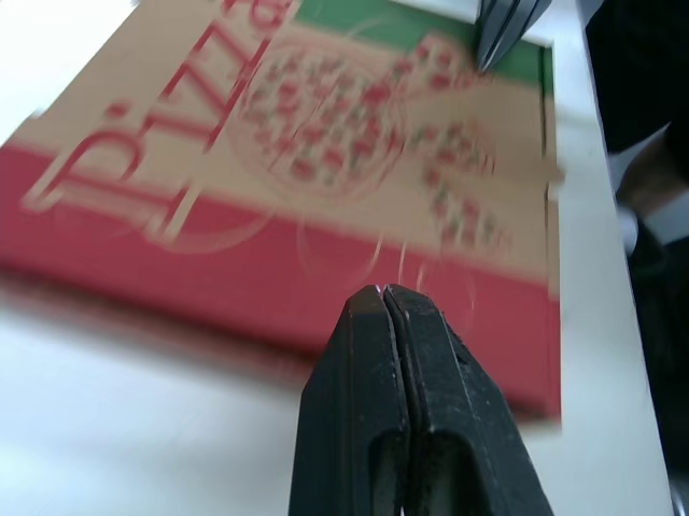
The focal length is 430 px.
**Between the spot at 155,34 and the spot at 174,151, which is at greater depth?**
The spot at 155,34

**Between the spot at 137,55 and the spot at 351,214, which is at greater depth?**
The spot at 137,55

**Between the spot at 631,363 and the spot at 121,94, which is at greater depth?**
The spot at 631,363

**Kindly provide the distance between the spot at 121,94 and the spot at 137,55. Measure in centimeters.**
2.6 centimeters

**What's the z-distance of the spot at 99,72 from the camera in centimeters?**
18.0 centimeters

**how far is it the spot at 155,34 to the spot at 351,214
Measure in centimeters.**
13.2 centimeters

